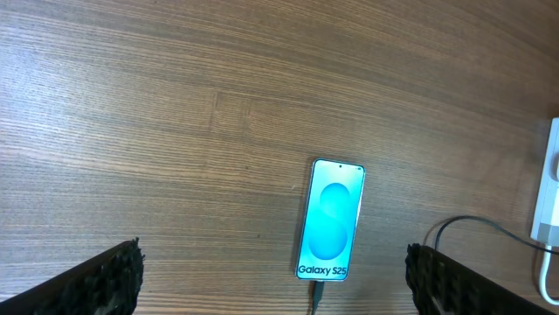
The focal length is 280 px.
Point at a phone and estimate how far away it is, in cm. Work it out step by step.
Position in the image: (336, 176)
Endpoints: (321, 280), (340, 161)
Span in the image = √((340 - 321)² + (280 - 161)²) = 121 px
True span ≈ 14.6 cm
Distance = focal length · true span / span in the image = 280 · 14.6 / 121 = 33.8 cm
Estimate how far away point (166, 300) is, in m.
0.30
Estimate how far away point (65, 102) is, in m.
0.27
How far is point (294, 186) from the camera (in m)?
0.34
